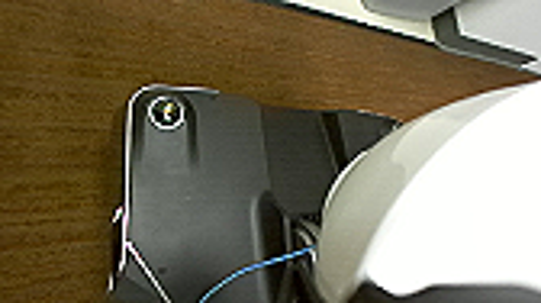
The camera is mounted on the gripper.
Between the point at (140,104) and the point at (520,114), the one that comes first in depth is the point at (520,114).
The depth of the point at (156,14) exceeds that of the point at (178,133) by eight inches.
Along the camera's viewing axis, the point at (323,149) is twenty-five inches out.
